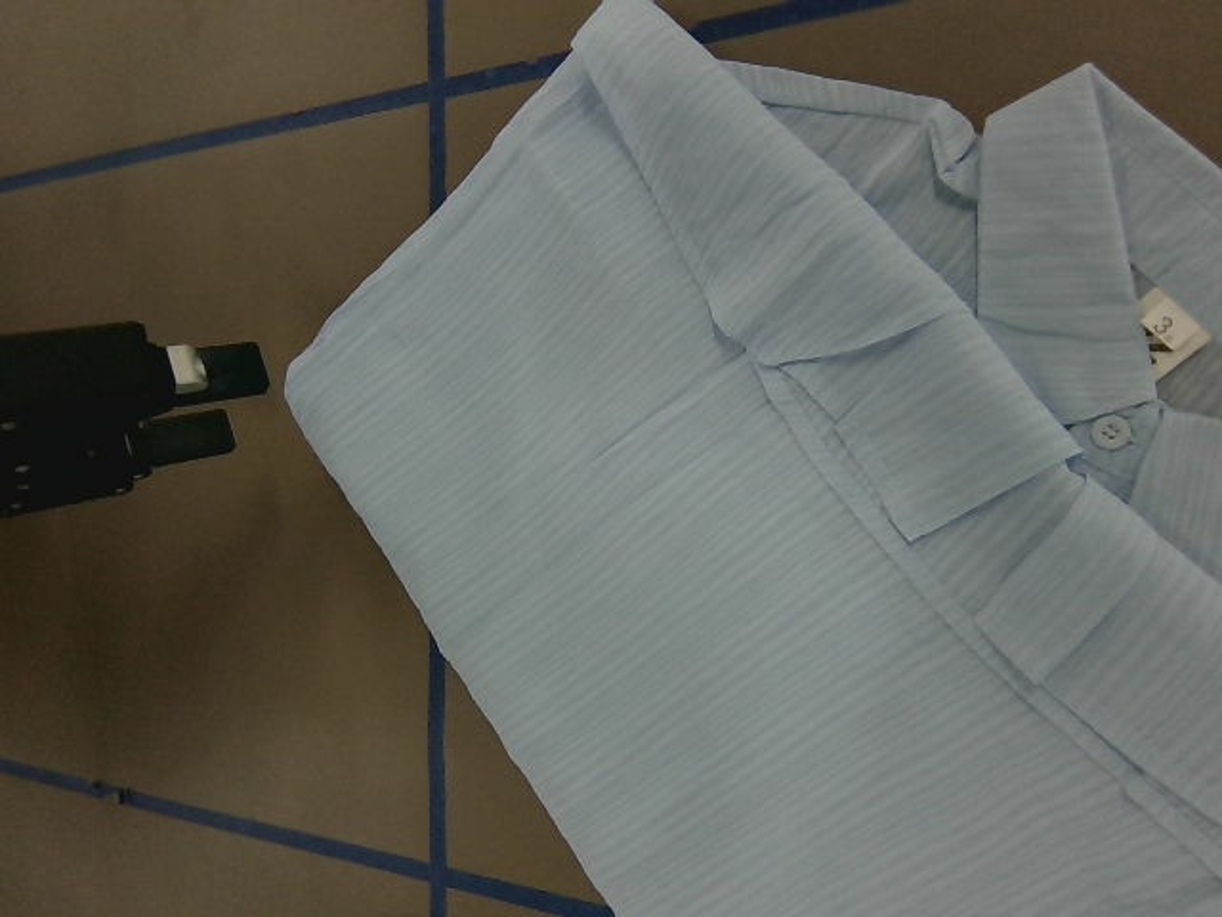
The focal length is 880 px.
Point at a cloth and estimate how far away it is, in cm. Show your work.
Position in the image: (760, 562)
Endpoints: (536, 788), (1012, 369)
Apparent span = sqrt((1012 - 536)**2 + (788 - 369)**2) = 634 px
Real span ~ 27.2 cm
Distance = focal length * real span / apparent span = 880 * 27.2 / 634 = 37.8 cm
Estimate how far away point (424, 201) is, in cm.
44.2
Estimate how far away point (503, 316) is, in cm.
42.0
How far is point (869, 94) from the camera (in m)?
0.349
